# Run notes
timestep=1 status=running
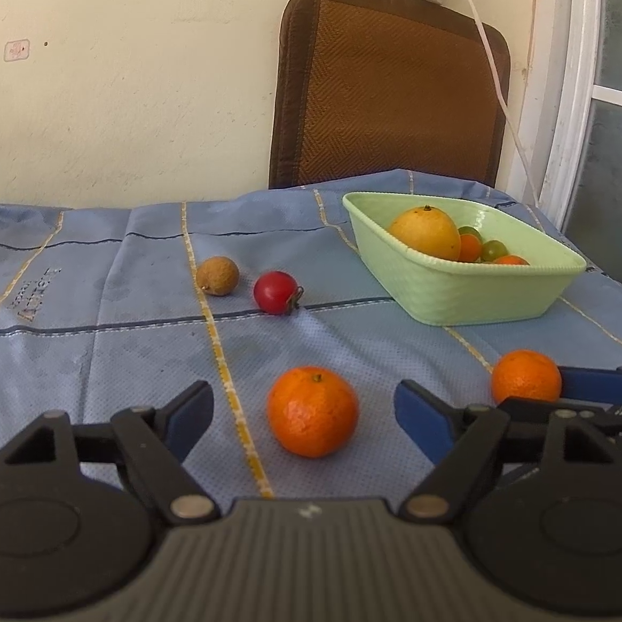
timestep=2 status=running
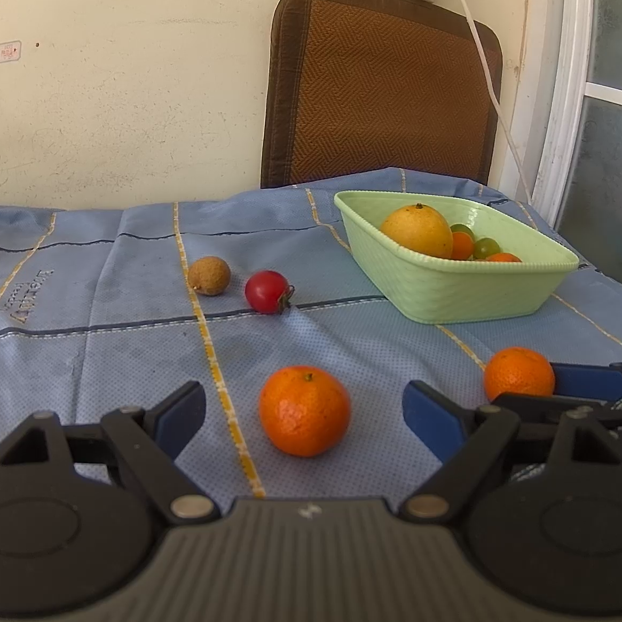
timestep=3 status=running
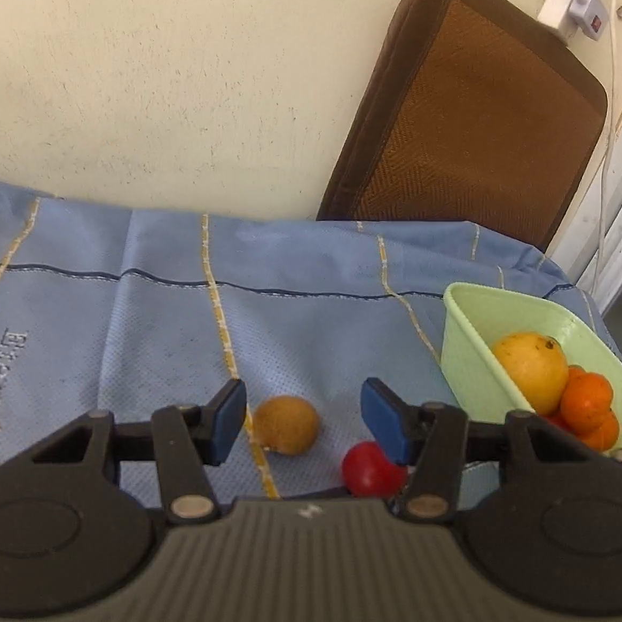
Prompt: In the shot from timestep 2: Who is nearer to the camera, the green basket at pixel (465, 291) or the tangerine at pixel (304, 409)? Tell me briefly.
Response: Should be the tangerine.

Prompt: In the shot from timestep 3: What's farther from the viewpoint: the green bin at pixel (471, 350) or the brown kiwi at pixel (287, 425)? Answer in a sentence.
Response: The green bin is the farther one.

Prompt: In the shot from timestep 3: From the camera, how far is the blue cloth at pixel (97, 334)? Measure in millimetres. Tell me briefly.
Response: Looks like 194 mm.

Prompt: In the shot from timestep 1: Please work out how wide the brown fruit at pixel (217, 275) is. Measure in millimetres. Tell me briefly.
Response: Looks like 30 mm.

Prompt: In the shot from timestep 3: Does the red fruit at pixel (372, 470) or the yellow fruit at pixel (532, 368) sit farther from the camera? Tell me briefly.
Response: The yellow fruit, by depth.

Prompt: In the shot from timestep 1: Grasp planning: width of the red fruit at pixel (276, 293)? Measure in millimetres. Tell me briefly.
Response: Something like 30 mm.

